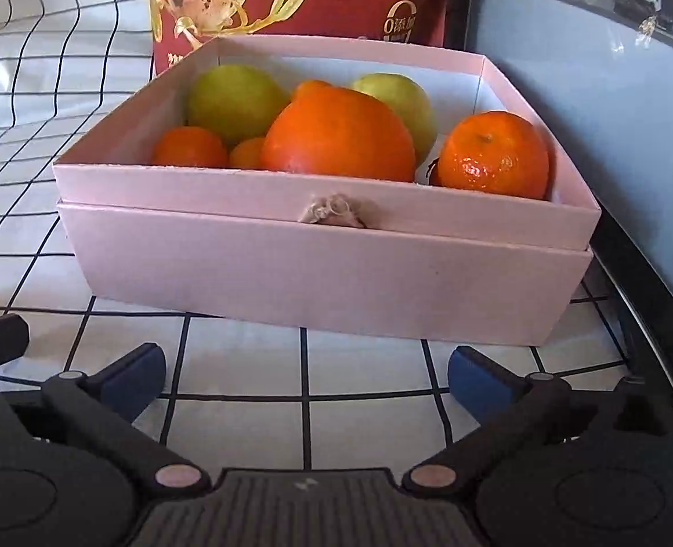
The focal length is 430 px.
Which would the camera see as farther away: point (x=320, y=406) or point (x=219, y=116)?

point (x=219, y=116)

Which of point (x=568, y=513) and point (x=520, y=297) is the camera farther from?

point (x=520, y=297)

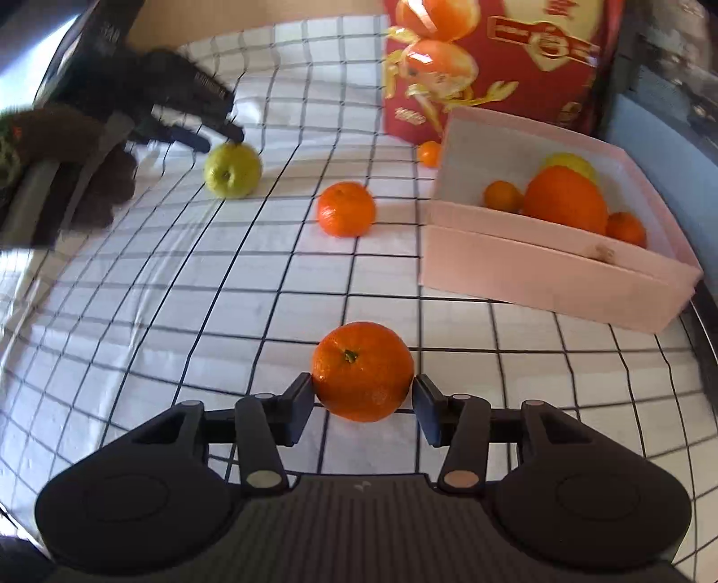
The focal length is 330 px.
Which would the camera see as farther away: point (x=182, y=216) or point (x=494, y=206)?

point (x=182, y=216)

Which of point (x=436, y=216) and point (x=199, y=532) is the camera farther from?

point (x=436, y=216)

